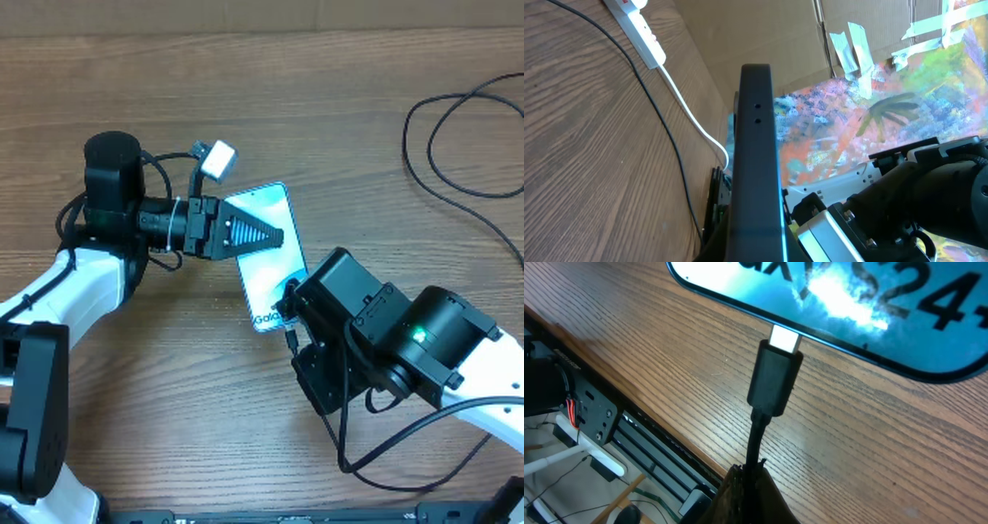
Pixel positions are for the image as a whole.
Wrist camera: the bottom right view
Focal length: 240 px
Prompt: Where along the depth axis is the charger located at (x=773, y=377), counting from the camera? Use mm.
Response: 78 mm or so.

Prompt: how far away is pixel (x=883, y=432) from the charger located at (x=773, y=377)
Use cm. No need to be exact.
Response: roughly 18 cm

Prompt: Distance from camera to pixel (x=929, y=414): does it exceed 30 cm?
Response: no

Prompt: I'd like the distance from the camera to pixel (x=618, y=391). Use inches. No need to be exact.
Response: I'd say 12 in.

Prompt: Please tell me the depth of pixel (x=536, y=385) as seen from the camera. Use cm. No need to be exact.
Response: Around 26 cm.

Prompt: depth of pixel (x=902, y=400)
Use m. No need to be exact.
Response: Pixel (x=902, y=400) sits about 0.20 m away.

